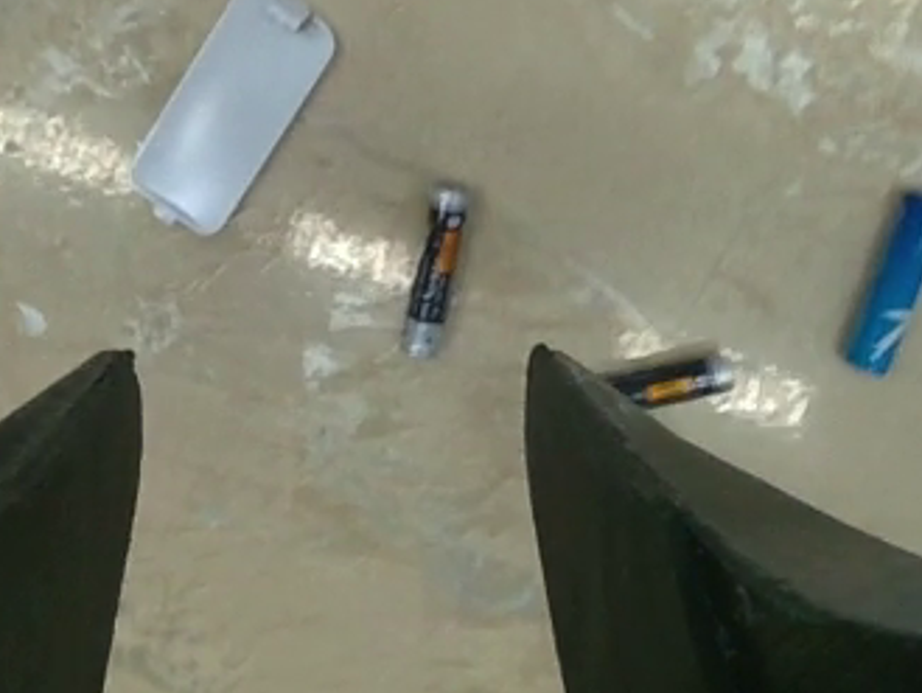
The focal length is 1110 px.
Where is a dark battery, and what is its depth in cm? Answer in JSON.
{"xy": [432, 293], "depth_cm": 26.4}
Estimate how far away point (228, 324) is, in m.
0.28
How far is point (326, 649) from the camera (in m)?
0.30
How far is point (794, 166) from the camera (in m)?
0.26
